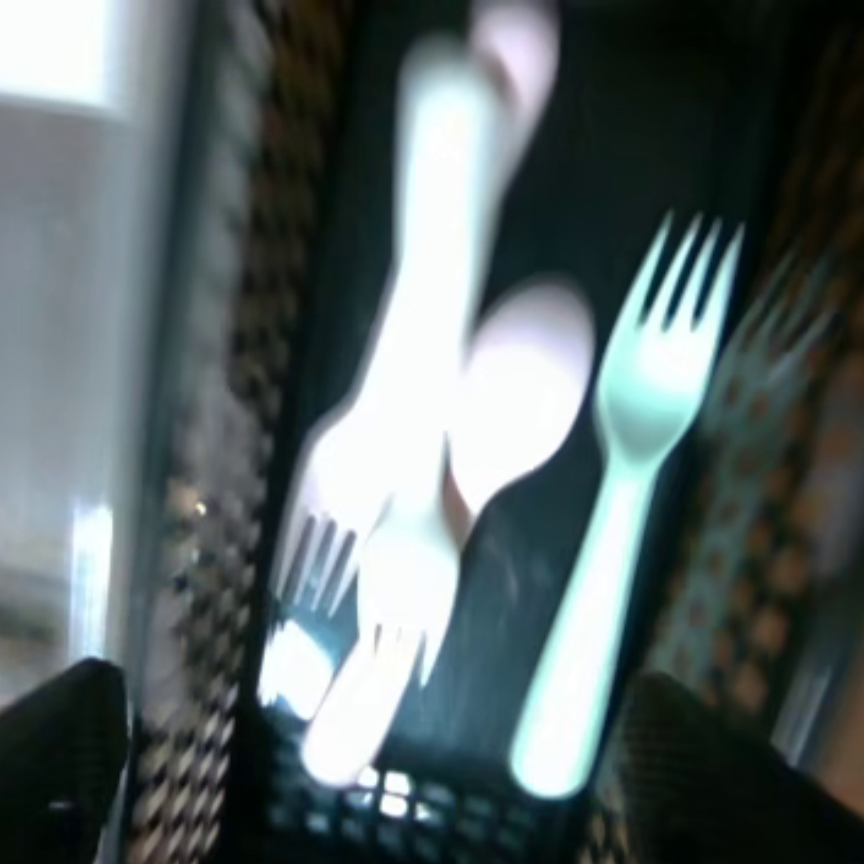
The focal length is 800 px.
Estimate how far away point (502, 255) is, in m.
0.203
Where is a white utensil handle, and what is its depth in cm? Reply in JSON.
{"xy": [559, 723], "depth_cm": 22.4}
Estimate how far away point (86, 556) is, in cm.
24.7
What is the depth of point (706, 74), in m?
0.187
